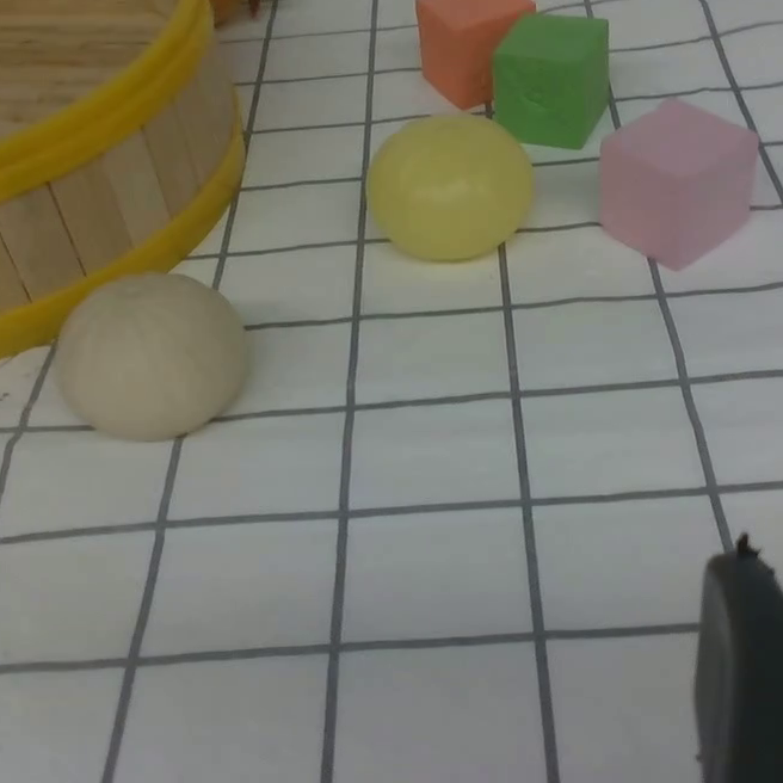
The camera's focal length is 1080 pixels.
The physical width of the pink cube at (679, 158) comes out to 5.4 centimeters.
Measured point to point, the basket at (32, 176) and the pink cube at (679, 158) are 19.6 centimeters apart.
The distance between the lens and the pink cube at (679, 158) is 33.6 centimeters.
